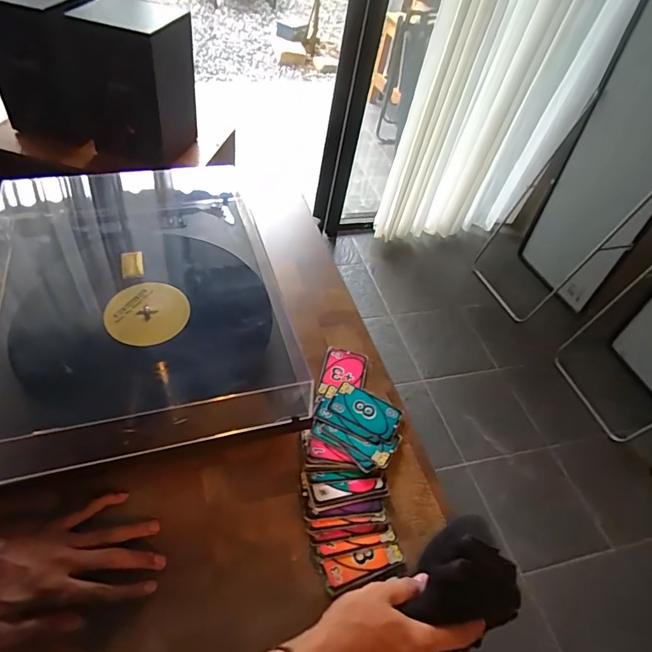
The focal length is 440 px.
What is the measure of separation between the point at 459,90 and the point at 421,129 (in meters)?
0.201

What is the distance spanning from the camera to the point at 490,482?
135.8cm

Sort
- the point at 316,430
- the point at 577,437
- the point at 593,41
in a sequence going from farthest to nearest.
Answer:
the point at 593,41, the point at 577,437, the point at 316,430

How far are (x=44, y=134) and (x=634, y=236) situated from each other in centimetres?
170.6

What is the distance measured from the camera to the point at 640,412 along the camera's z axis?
5.143 feet

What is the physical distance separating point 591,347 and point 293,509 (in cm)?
168.6

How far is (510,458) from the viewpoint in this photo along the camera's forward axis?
1.413 m

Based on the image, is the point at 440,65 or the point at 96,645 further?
the point at 440,65

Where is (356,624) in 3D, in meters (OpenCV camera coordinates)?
(0.021, 0.247, 0.378)

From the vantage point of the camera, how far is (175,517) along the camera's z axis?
45.4cm

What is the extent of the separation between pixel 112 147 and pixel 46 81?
0.158 m

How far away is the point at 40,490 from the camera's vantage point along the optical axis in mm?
428

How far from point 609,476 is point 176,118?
1.611 metres

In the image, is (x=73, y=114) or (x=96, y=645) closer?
(x=96, y=645)

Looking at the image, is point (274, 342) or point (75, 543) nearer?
point (75, 543)

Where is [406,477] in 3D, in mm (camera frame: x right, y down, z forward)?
(87, 173, 526)

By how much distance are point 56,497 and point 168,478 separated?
112mm

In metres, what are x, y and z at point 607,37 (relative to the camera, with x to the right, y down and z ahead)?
(1.022, -1.072, 1.713)

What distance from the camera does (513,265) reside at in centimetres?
209.1

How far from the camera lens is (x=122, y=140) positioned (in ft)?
2.734

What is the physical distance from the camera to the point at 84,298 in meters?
0.582

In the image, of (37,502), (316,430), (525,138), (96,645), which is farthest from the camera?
(525,138)

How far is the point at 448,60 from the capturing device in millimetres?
1767
